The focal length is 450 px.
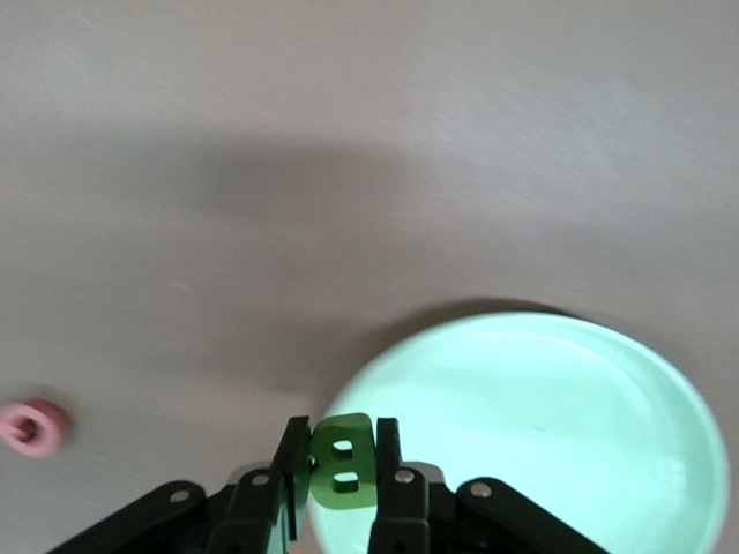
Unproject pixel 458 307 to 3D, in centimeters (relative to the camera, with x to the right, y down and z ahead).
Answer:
(4.3, 1.4, 22.2)

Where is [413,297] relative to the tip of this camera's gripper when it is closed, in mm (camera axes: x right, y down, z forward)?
(31, -51, 58)

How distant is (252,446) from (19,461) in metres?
0.14

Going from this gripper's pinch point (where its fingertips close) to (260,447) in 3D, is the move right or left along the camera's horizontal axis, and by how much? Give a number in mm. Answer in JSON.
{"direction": "left", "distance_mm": 52}

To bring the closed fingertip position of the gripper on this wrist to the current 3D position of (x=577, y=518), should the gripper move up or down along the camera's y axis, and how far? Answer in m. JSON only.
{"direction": "down", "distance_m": 0.072}

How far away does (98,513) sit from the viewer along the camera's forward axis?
0.27m

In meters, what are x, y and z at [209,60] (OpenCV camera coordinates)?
(-0.074, -0.099, 0.201)

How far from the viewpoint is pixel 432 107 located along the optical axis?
0.20m

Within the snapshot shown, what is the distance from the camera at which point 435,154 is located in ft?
0.67

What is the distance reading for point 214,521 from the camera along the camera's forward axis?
0.11m

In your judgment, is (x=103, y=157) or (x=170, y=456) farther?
(x=170, y=456)

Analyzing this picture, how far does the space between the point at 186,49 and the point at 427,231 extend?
138 millimetres

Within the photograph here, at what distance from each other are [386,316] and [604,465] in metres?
0.14

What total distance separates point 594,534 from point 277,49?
0.975 ft

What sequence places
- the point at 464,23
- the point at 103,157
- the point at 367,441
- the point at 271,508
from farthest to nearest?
the point at 103,157 → the point at 464,23 → the point at 367,441 → the point at 271,508

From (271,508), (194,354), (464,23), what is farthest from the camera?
(194,354)

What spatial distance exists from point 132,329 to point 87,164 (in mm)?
86

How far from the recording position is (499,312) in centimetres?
22.1

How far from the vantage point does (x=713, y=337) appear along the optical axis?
0.714 feet

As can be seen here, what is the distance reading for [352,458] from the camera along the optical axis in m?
0.14

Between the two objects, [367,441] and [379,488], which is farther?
[367,441]

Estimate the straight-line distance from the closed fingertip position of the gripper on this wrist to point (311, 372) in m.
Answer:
0.08

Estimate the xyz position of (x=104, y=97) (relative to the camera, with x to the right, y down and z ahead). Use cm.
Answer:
(-12.6, -8.5, 20.8)

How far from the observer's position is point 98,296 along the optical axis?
0.23 metres

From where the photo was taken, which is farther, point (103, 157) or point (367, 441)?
point (103, 157)

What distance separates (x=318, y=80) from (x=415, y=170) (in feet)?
0.20

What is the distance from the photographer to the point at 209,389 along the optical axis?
0.795 feet
